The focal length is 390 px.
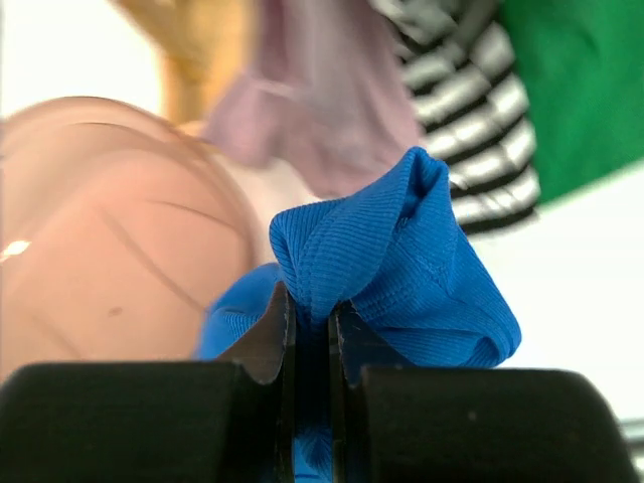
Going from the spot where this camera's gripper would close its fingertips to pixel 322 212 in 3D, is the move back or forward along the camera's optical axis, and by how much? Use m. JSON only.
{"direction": "back", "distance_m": 0.019}

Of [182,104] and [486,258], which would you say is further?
[182,104]

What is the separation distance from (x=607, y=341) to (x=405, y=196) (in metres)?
0.350

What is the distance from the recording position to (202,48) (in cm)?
50.4

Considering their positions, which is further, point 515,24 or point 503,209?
point 503,209

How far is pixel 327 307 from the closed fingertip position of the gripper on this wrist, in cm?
4.1

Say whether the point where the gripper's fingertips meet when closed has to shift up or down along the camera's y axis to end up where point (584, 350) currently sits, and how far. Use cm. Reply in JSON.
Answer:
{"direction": "down", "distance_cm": 7.9}

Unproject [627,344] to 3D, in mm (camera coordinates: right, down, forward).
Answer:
(277, 91, 354)

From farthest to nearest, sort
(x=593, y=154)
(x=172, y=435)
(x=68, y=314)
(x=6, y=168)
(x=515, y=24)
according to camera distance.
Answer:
(x=68, y=314)
(x=6, y=168)
(x=593, y=154)
(x=515, y=24)
(x=172, y=435)

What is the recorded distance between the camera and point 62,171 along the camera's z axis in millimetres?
452

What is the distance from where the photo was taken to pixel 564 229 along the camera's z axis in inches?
15.06

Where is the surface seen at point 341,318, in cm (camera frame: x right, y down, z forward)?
(0.5, 2.0, 10.6)

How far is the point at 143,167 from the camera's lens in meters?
0.457

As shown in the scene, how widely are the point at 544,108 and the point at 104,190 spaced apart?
49.1 centimetres

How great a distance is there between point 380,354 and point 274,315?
3.7 cm

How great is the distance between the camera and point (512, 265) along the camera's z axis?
0.385 m

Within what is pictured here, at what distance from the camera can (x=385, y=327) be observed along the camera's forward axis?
0.125m

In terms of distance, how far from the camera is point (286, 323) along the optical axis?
105 millimetres

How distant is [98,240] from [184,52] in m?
0.246

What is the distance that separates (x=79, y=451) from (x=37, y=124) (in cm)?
48.2

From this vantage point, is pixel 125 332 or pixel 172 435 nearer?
pixel 172 435

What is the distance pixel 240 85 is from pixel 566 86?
0.321 meters

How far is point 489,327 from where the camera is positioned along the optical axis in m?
0.136

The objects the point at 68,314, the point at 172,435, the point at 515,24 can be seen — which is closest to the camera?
the point at 172,435

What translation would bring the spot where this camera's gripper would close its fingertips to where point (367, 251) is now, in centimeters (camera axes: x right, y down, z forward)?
(1.5, -1.8, -3.5)

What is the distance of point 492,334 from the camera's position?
13.6 cm

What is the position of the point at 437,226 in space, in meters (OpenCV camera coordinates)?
(0.037, -0.006, 0.129)
